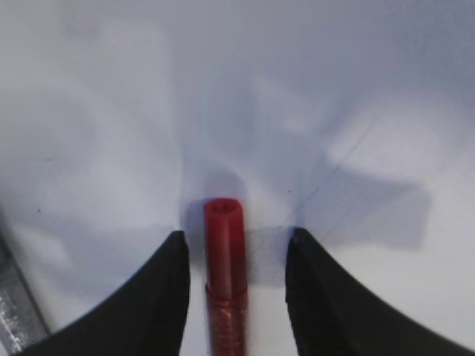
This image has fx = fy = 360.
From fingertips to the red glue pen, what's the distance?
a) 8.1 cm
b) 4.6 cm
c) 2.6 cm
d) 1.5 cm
d)
